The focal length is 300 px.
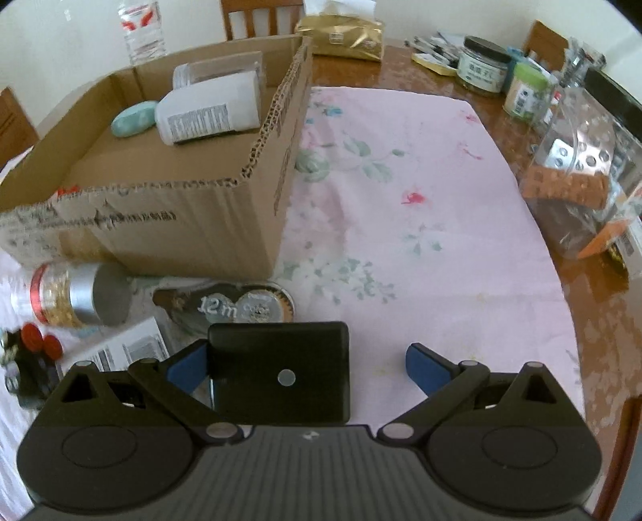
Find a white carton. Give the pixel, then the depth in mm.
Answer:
[120, 348], 142 mm

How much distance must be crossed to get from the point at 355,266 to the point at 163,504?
6.23 inches

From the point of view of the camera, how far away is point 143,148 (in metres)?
0.229

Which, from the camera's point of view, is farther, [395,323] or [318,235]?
[318,235]

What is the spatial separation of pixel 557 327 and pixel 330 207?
0.600 feet

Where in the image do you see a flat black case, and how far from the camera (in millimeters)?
(280, 372), 117 millimeters

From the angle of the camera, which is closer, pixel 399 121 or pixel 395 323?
pixel 395 323

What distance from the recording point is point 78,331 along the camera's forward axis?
6.17 inches

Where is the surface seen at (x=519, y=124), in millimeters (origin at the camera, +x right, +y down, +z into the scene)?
(271, -196, 279)

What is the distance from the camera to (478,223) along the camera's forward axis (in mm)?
193

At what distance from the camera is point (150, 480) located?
0.120 feet

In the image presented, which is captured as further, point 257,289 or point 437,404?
point 257,289

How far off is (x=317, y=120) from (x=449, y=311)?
208 millimetres

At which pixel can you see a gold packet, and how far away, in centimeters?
(341, 34), 32.2 centimeters

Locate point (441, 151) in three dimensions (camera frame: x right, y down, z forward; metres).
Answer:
(0.117, -0.111, 0.235)

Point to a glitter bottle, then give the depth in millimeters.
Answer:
(72, 294), 128 millimeters

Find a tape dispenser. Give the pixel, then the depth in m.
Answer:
(240, 306), 0.157 m

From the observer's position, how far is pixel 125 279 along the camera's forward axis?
162 mm

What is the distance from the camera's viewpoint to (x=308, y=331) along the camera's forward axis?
12.1 centimetres

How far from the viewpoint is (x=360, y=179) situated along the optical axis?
214mm

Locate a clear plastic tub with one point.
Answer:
(581, 180)

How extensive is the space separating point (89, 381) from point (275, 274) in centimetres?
12.2

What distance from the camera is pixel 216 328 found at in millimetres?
125
